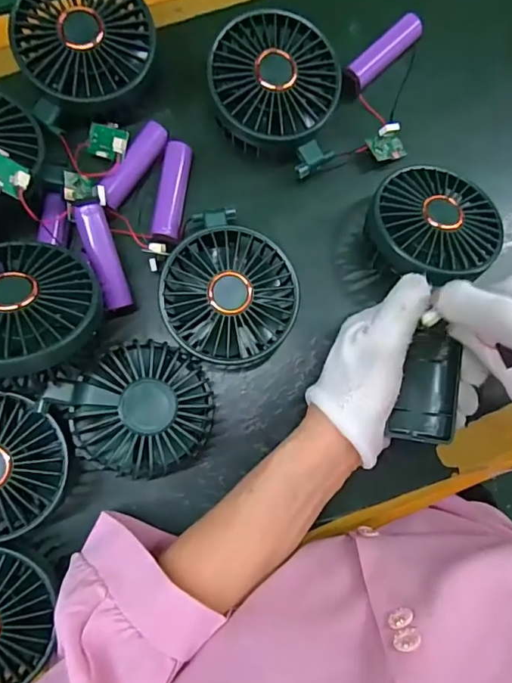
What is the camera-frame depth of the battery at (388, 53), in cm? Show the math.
Edge pixels: (352, 81), (420, 18)
Actual size parallel to the image plane ≈ 6.9 cm
Size in pixels = √((420 − 352)² + (81 − 18)²) = 93 px
Focal length ≈ 490 px
Distance = focal length × actual size / size in pixels = 490 × 6.9 / 93 = 36.4 cm
